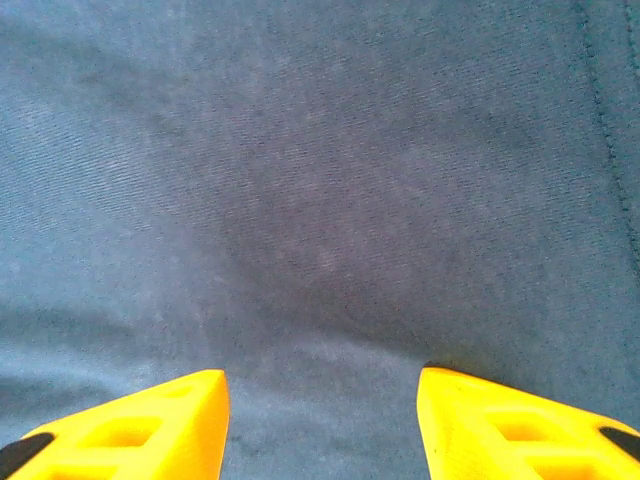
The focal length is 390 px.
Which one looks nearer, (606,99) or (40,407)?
(606,99)

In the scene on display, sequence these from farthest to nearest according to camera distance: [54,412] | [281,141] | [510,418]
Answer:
[54,412] → [281,141] → [510,418]

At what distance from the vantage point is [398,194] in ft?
0.30

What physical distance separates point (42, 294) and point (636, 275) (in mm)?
155

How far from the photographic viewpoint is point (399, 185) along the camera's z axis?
0.09 meters

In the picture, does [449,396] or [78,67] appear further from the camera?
[78,67]

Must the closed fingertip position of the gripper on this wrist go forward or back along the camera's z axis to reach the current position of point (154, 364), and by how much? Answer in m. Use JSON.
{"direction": "forward", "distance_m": 0.024}

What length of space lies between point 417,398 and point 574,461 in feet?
0.14

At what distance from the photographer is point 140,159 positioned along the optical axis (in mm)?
103

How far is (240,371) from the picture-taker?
0.364ft

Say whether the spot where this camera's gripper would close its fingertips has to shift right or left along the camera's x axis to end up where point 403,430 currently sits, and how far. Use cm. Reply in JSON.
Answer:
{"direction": "right", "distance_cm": 2.2}

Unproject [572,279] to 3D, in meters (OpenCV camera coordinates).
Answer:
(0.056, 0.008, 0.085)

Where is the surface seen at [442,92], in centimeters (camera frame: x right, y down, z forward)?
(2.7, -3.2, 8.4)

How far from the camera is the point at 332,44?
0.284ft

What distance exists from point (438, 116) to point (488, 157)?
1.4 cm

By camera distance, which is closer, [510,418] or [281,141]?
[510,418]

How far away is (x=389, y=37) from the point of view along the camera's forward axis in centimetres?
8.4

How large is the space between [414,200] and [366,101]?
0.081 ft

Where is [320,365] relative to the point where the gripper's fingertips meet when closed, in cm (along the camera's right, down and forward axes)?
(0.0, -0.2, 1.2)

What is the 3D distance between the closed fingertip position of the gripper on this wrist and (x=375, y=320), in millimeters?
21

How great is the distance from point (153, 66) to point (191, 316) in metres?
0.07

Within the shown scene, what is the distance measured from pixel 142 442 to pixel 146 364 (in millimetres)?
47

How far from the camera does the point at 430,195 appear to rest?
0.292 feet

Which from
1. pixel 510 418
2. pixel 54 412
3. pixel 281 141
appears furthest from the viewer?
pixel 54 412

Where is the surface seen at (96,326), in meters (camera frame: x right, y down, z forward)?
(-0.066, 0.026, 0.118)

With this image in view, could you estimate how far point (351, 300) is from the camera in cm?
9.9

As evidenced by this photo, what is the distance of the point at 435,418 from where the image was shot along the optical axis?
0.08m
